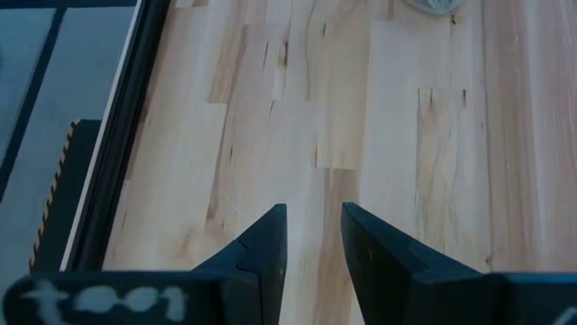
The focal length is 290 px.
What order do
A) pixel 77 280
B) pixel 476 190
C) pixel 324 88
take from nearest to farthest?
pixel 77 280 → pixel 476 190 → pixel 324 88

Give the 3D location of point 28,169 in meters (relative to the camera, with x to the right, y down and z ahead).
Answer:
(-1.227, 0.016, 1.350)

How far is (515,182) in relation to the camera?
0.223m

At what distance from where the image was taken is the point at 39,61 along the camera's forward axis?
1.529 m

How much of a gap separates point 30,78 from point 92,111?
1.653 feet

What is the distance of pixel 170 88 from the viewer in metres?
0.304

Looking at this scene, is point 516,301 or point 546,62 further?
point 546,62

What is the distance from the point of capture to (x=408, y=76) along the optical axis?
0.855 feet

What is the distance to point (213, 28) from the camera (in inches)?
12.37

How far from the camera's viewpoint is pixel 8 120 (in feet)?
4.768

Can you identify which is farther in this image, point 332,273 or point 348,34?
point 348,34

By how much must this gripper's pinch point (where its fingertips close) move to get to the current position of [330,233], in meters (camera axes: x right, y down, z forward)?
(0.022, 0.036, 0.130)

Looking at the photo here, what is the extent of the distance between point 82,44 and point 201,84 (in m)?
1.647

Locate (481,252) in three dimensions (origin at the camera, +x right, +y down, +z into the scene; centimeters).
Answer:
(14.3, 6.4, 21.6)

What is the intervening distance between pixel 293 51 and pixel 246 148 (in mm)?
108

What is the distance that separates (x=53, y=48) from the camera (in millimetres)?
1536

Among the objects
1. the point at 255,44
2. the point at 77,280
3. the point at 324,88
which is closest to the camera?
the point at 77,280

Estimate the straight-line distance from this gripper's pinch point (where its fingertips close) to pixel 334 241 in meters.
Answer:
0.137

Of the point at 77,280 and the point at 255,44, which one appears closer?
the point at 77,280

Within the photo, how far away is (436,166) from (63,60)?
189.2 centimetres

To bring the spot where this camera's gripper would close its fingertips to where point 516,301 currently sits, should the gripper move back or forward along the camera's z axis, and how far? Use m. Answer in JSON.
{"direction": "back", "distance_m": 0.073}

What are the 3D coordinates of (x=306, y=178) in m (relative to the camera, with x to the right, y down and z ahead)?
(0.014, 0.011, 0.254)

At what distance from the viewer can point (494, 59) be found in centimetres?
25.0

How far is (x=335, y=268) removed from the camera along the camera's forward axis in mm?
232

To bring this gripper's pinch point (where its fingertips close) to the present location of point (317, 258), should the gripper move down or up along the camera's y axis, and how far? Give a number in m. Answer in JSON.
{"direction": "down", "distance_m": 0.056}

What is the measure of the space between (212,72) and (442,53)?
0.724ft

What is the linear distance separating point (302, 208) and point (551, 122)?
21.0cm
